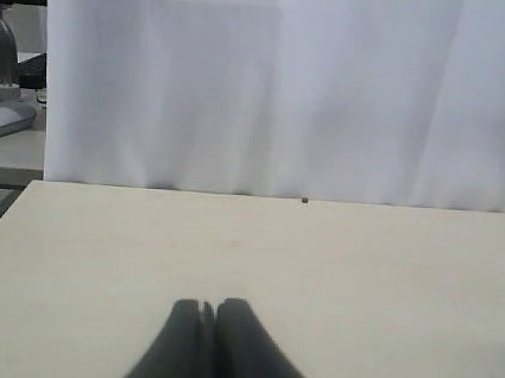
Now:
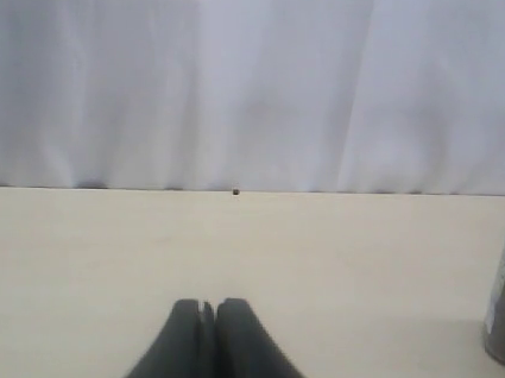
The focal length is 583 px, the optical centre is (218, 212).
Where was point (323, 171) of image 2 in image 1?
[397, 184]
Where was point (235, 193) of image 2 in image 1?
[304, 201]
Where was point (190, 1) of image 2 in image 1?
[271, 8]
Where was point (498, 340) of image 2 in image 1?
out of view
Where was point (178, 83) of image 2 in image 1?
[254, 89]
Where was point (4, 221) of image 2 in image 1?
[78, 217]
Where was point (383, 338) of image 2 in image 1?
[456, 360]
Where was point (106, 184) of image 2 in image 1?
[177, 186]
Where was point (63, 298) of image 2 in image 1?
[132, 295]
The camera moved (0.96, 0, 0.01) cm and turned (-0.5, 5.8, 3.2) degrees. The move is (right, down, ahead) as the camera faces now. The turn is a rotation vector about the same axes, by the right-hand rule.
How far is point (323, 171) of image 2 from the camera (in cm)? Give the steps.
In image 1: (397, 184)
Lens distortion: small
With the camera's turn undone = (397, 184) rotated by (0.5, -5.8, -3.2) degrees = (332, 172)
Shift in x = 332 - 323 = 9 px, too small to triangulate
Depth by eye ≈ 68.7 cm
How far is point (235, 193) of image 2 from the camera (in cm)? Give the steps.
In image 1: (304, 201)
Lens distortion: small
With the camera's turn undone = (304, 201) rotated by (0.5, -5.8, -3.2) degrees = (244, 193)
Shift in x = 244 - 235 = 9 px, too small to triangulate
Depth by eye ≈ 68.9 cm
